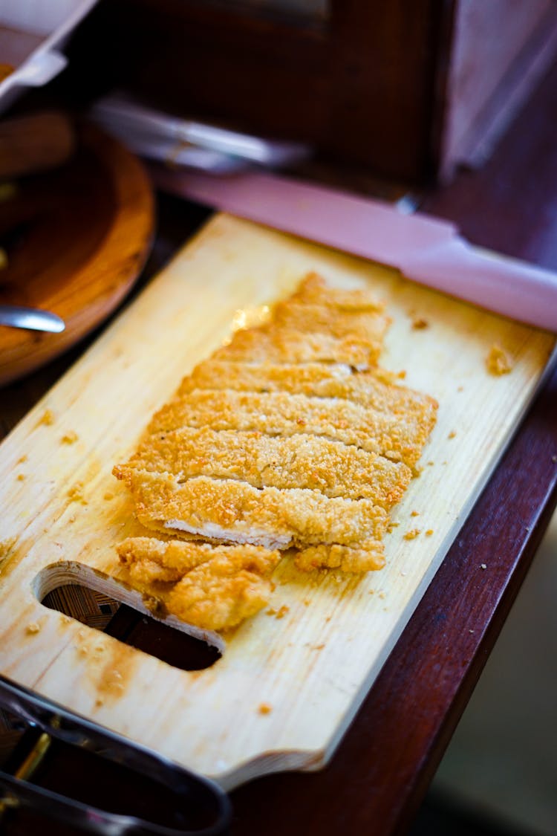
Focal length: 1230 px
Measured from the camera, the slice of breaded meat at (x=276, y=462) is 592 mm away.
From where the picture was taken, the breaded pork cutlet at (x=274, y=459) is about 592 mm away.
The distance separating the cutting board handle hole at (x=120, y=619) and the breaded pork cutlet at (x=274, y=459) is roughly 104 mm.
